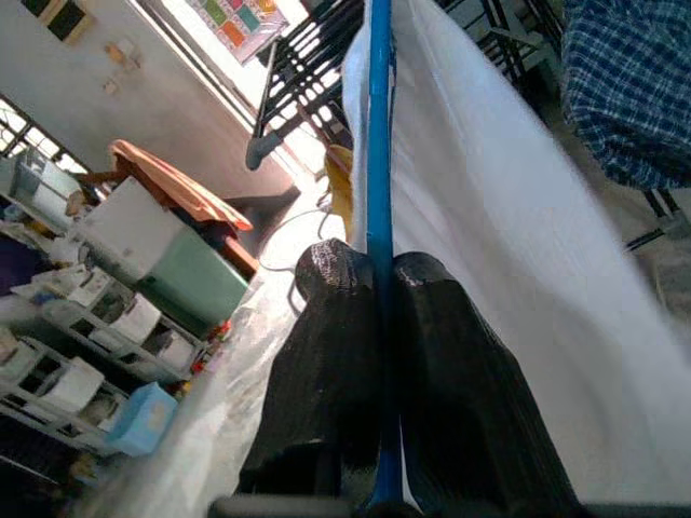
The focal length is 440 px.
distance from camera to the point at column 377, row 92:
4.6 inches.
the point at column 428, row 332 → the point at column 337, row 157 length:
22.3 inches.
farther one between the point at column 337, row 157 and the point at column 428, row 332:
The point at column 337, row 157.
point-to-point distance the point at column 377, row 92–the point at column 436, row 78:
2.3 inches.
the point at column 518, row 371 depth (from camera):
2.6 inches.
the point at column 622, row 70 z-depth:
17.5 inches.
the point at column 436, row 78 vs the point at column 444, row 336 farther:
The point at column 436, row 78.
